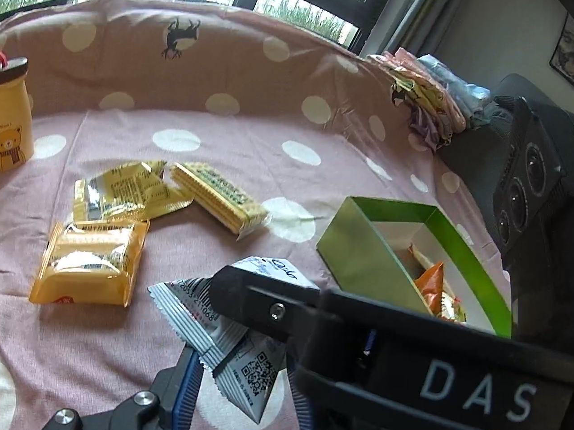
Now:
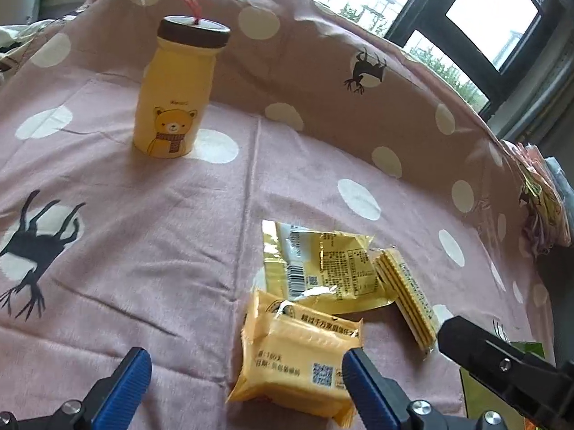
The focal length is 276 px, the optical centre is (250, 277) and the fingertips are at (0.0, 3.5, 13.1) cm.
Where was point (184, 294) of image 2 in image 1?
[16, 247]
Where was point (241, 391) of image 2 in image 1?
[38, 291]
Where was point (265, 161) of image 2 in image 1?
[85, 141]
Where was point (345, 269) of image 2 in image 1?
[134, 189]
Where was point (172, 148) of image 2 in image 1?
[14, 159]
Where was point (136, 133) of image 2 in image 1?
out of view
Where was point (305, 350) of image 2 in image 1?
[81, 248]
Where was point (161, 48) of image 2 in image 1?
out of view
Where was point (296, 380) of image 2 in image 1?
[72, 269]
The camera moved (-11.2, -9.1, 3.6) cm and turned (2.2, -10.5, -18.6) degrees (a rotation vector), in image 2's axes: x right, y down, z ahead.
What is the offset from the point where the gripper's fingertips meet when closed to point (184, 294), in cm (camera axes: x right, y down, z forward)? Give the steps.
Match in image 1: (16, 247)
Lens distortion: too large to triangulate
Depth ≈ 17.9 cm
Right of the camera = (x − centre x) × depth / focal length = (184 − 250) × 17.9 / 276 = -4.3 cm
Down from the camera = (y − centre y) × depth / focal length = (294 − 277) × 17.9 / 276 = 1.1 cm
Offset = (right, down, depth) − fingertips = (-4.3, 1.1, 17.9) − (0.0, 3.5, 13.1) = (-4.3, -2.4, 4.8) cm
Between the fingers? no
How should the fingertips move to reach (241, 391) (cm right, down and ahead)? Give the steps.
Match in image 1: (38, 291)
Lens distortion: too large to triangulate
Depth ≈ 14.3 cm
Right of the camera ≈ -0.5 cm
Down from the camera ≈ 6.3 cm
Offset = (right, down, depth) − fingertips = (-0.5, 6.3, 14.3) − (0.0, 3.5, 13.1) = (-0.5, 2.8, 1.2) cm
Between the fingers? no
